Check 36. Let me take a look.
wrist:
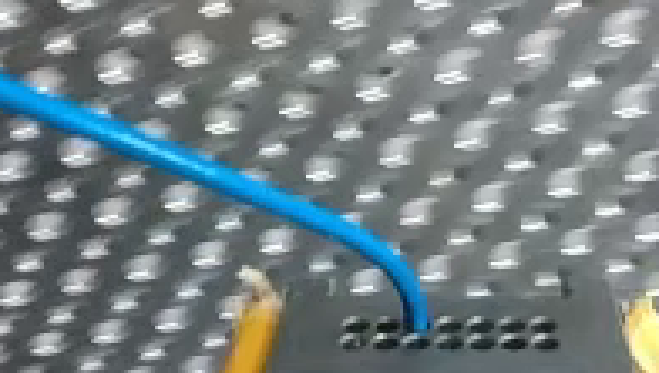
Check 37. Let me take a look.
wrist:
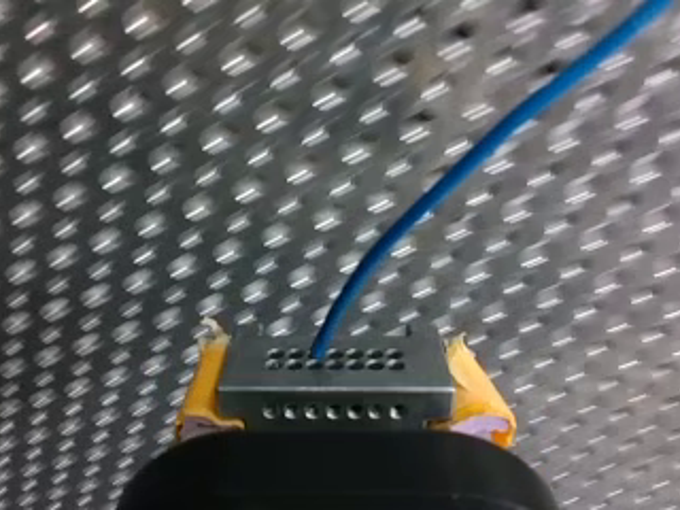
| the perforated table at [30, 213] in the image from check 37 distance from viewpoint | 22.6 cm |
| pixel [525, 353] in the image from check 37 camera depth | 25.0 cm |
